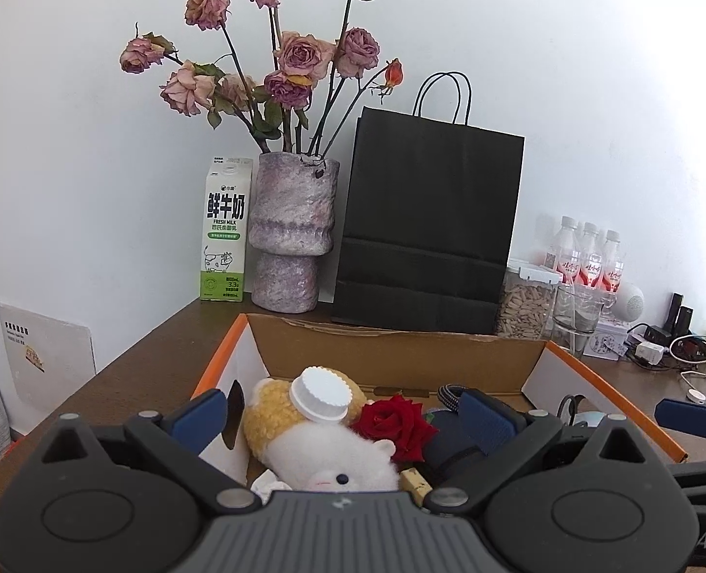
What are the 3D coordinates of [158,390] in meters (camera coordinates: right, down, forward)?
(-0.184, 0.097, 0.300)

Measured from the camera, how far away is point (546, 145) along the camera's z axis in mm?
584

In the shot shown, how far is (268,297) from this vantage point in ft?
1.830

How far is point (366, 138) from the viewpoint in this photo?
1.648ft

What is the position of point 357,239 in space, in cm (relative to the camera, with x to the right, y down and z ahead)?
(0.7, -6.8, 52.7)

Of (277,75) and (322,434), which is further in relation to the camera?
(277,75)

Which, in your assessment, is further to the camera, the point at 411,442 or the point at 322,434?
the point at 411,442

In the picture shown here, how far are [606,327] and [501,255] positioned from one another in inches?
9.87

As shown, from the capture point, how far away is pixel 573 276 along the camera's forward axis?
584mm

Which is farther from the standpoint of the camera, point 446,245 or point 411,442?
point 446,245

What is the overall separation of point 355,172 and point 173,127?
383mm

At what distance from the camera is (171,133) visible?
595 millimetres

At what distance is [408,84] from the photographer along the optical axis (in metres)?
0.566

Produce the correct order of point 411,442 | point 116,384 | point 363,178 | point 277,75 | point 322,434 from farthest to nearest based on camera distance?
point 363,178, point 277,75, point 116,384, point 411,442, point 322,434

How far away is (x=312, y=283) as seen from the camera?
574 mm

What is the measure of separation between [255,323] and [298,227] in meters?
0.220

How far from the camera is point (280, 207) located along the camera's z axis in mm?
506

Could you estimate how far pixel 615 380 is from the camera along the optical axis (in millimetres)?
444

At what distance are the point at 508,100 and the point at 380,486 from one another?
2.152 ft

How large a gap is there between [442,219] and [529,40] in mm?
444

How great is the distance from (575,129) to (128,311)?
39.30 inches

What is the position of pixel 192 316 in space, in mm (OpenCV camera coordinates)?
(-233, 42, 495)

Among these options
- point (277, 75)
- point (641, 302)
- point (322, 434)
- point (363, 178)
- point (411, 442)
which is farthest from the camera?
point (641, 302)
